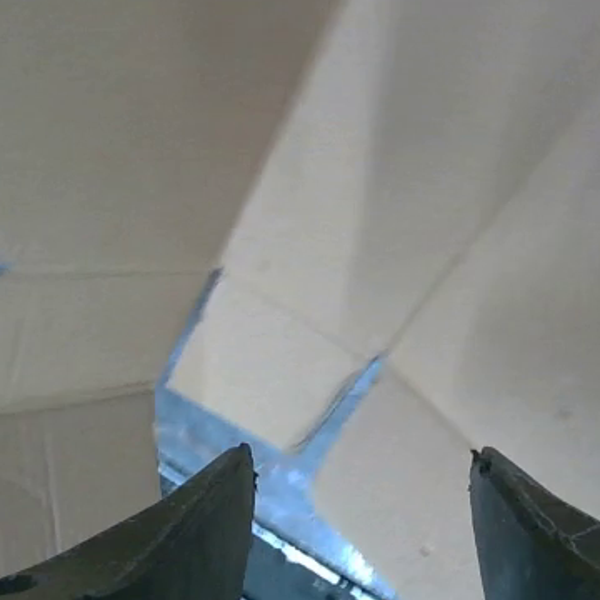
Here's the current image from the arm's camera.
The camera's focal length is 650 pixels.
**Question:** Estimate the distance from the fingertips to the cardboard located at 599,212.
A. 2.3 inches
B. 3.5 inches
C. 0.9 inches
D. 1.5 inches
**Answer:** B. 3.5 inches

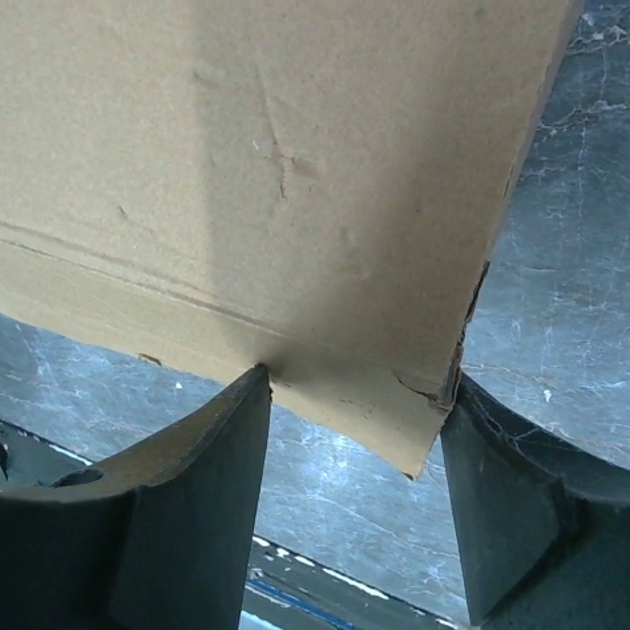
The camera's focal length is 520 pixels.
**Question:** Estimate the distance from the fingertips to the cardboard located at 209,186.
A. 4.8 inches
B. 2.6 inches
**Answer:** B. 2.6 inches

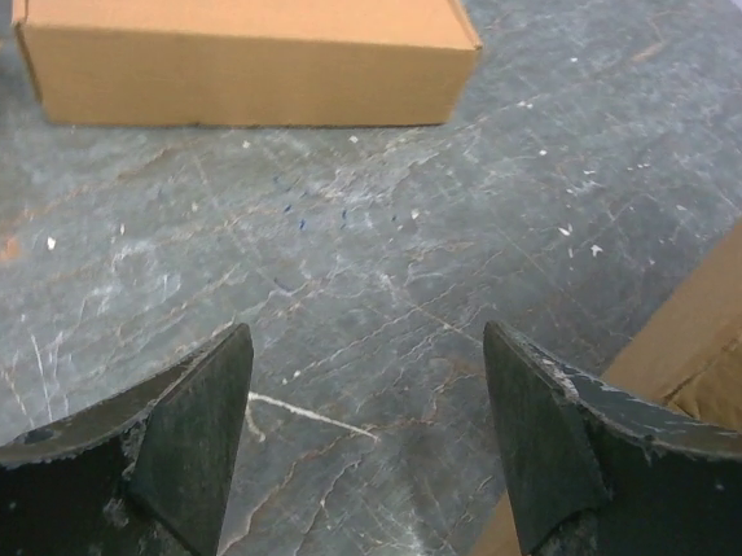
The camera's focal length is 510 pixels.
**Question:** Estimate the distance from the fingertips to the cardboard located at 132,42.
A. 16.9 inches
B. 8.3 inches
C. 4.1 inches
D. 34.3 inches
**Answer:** B. 8.3 inches

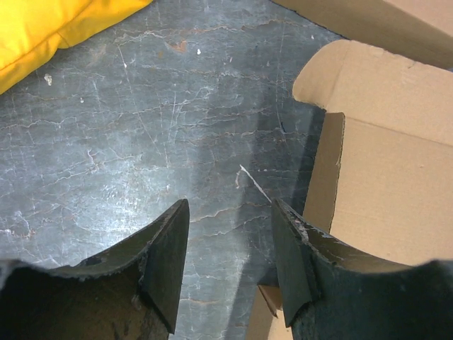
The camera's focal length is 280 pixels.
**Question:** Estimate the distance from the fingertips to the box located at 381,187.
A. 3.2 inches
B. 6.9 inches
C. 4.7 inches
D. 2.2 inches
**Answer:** B. 6.9 inches

